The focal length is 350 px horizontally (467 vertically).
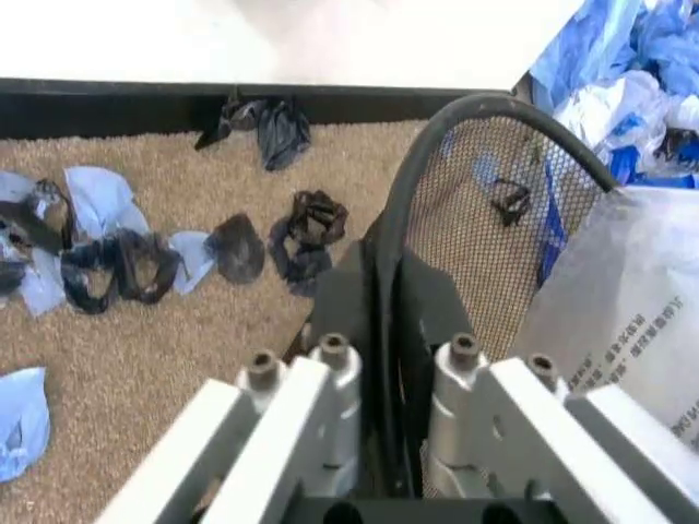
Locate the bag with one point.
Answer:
(623, 296)

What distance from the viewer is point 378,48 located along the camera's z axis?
0.43 metres

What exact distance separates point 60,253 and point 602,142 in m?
0.85

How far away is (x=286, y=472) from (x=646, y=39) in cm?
114.9

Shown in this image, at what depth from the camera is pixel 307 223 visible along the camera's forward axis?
425 millimetres

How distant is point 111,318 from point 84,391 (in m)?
0.05

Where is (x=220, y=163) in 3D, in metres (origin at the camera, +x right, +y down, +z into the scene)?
(-0.145, -0.084, 0.399)

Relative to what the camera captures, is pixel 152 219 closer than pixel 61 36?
No

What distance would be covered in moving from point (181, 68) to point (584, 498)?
38.7 cm

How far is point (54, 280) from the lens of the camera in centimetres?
29.1

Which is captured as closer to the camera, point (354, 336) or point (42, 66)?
point (354, 336)

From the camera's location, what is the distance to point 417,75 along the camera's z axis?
51.0 cm

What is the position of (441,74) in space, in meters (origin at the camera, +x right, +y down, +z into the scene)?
(0.140, -0.211, 0.532)

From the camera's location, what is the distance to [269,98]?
41.2 cm

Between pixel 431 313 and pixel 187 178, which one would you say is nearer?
pixel 431 313

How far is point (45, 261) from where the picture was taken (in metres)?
0.29

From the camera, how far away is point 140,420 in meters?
0.29

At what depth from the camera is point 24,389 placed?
262mm

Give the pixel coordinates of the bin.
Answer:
[481,206]
